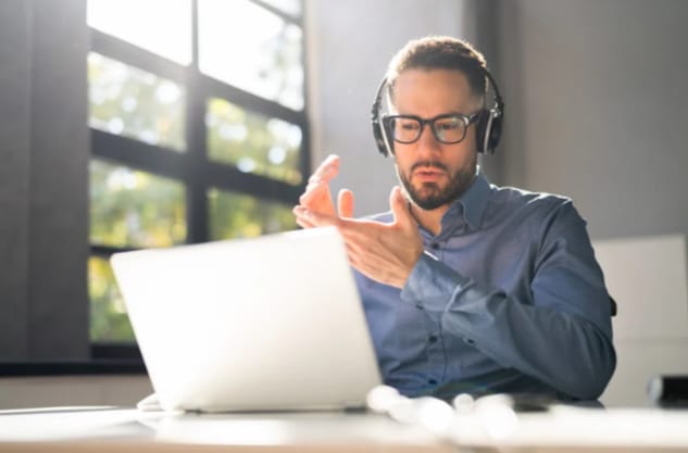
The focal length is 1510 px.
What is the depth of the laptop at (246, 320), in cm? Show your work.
Edges: (129, 318), (364, 318)
Real size ≈ 24.7 cm
Apparent size = 364 − 129 = 235 px
Distance from the camera = focal length × real size ÷ apparent size = 1510 × 24.7 ÷ 235 = 158.7 cm
